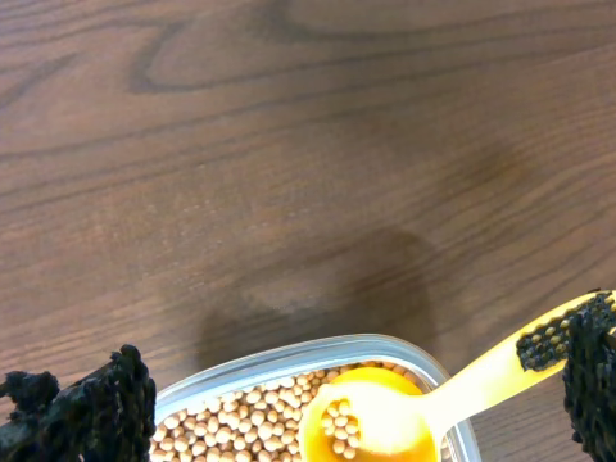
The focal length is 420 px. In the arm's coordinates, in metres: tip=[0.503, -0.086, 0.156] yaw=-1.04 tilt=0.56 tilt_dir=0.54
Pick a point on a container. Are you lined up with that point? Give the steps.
Container: pixel (324, 353)
Spot straight below the gripper: (346, 335)
Gap right in the picture: about -0.010 m
Gap up in the picture: about -0.008 m
Picture right, in the arm's axes = (cos(yaw), sin(yaw)) = (cos(-1.04), sin(-1.04)) = (0.506, -0.862)
Picture up, in the arm's axes = (-sin(yaw), cos(yaw)) = (0.862, 0.506)
Move = gap right * picture right + gap up * picture up = -0.010 * (0.506, -0.862) + (-0.008) * (0.862, 0.506) = (-0.012, 0.005) m
Goal = tip + move = (0.503, -0.086) + (-0.012, 0.005) = (0.491, -0.081) m
Length of the move = sqrt((-0.012)^2 + 0.005^2) = 0.013 m
Lined up (within 0.02 m)? 0.013 < 0.02, so yes
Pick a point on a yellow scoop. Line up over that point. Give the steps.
Yellow scoop: pixel (406, 419)
Spot straight below the gripper: (346, 335)
Gap right in the picture: about 0.027 m
Gap up in the picture: about -0.035 m
Picture right, in the arm's axes = (cos(yaw), sin(yaw)) = (cos(-1.04), sin(-1.04)) = (0.506, -0.862)
Picture up, in the arm's axes = (-sin(yaw), cos(yaw)) = (0.862, 0.506)
Move = gap right * picture right + gap up * picture up = 0.027 * (0.506, -0.862) + (-0.035) * (0.862, 0.506) = (-0.017, -0.041) m
Goal = tip + move = (0.503, -0.086) + (-0.017, -0.041) = (0.486, -0.127) m
Length of the move = sqrt((-0.017)^2 + (-0.041)^2) = 0.044 m
Lined up before the move (within 0.02 m)? 0.044 >= 0.02, so no
